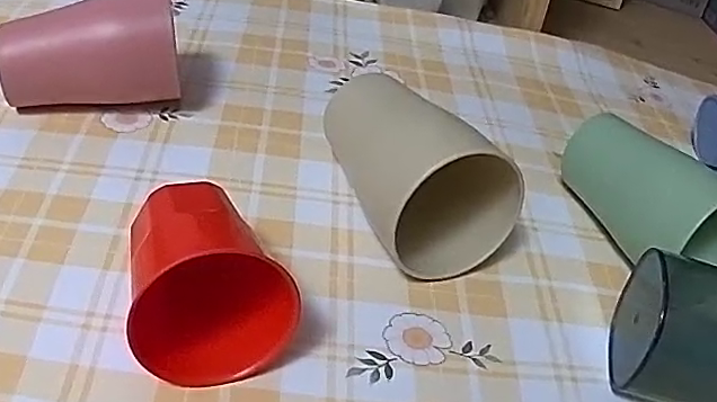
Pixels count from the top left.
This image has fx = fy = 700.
[request] what is distance of the red cup at (218, 307) to the camera
(in centimetres) Reply in plain English.
[reply] The red cup at (218, 307) appears at a camera distance of 29.0 cm.
[request] How much is the width of the red cup at (218, 307) (centimetres)? Reply in plain English.
[reply] The real-world width of the red cup at (218, 307) is close to 6.1 cm.
[request] In this picture, how far from the camera is the beige cup at (418, 160) (centimetres)? Reply in plain English.
[reply] Along the camera's viewing axis, the beige cup at (418, 160) is 29.3 cm out.
